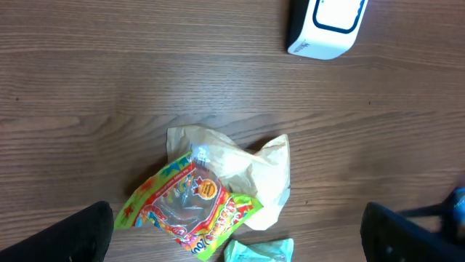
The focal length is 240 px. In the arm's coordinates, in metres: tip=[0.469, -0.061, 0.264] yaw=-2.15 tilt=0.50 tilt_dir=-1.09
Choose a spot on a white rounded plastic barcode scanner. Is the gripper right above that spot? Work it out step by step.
White rounded plastic barcode scanner: pixel (325, 19)
Going straight down, the gripper lands at: (189, 152)
Error right in the picture ≈ 0.184 m
Error up in the picture ≈ 0.186 m
Picture right, in the arm's axes = (cos(yaw), sin(yaw)) = (cos(-2.15), sin(-2.15)) = (-0.547, -0.837)
Picture up, in the arm's axes = (-sin(yaw), cos(yaw)) = (0.837, -0.547)
Move = error right · picture right + error up · picture up = 0.184 · (-0.547, -0.837) + 0.186 · (0.837, -0.547) = (0.055, -0.256) m
Goal = tip + move = (0.469, -0.061) + (0.055, -0.256) = (0.524, -0.317) m
Length of the move = √(0.055² + (-0.256)²) = 0.262 m
Lined up (within 0.02 m)? 0.262 ≥ 0.02, so no
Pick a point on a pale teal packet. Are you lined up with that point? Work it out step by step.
Pale teal packet: pixel (273, 251)
Going straight down, the gripper lands at: (189, 152)
Error right in the picture ≈ 0.136 m
Error up in the picture ≈ -0.164 m
Picture right, in the arm's axes = (cos(yaw), sin(yaw)) = (cos(-2.15), sin(-2.15)) = (-0.547, -0.837)
Picture up, in the arm's axes = (-sin(yaw), cos(yaw)) = (0.837, -0.547)
Move = error right · picture right + error up · picture up = 0.136 · (-0.547, -0.837) + (-0.164) · (0.837, -0.547) = (-0.212, -0.024) m
Goal = tip + move = (0.469, -0.061) + (-0.212, -0.024) = (0.257, -0.085) m
Length of the move = √((-0.212)² + (-0.024)²) = 0.213 m
Lined up (within 0.02 m)? 0.213 ≥ 0.02, so no
